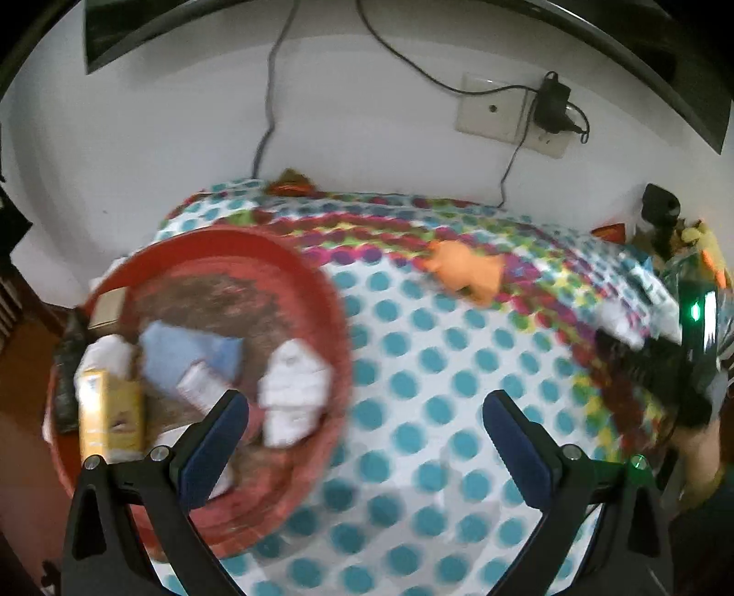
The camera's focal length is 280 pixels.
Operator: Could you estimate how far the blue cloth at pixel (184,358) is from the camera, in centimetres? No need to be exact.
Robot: 18 centimetres
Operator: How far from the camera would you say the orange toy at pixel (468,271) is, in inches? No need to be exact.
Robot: 10 inches
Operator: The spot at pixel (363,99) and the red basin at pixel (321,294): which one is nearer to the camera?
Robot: the red basin at pixel (321,294)
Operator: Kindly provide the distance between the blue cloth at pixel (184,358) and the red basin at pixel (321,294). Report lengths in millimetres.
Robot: 125 millimetres
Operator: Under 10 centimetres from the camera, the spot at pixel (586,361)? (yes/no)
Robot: no
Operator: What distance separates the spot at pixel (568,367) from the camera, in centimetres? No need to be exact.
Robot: 22 centimetres
